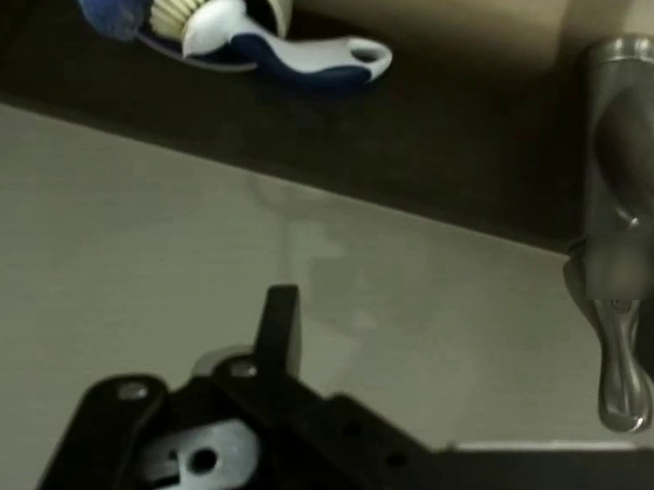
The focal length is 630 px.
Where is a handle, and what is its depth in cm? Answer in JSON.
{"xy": [340, 63], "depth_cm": 41.0}
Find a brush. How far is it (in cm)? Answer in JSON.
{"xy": [200, 19], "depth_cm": 37.3}
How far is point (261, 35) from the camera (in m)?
0.391
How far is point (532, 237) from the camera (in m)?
0.457
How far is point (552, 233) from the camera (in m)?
0.451
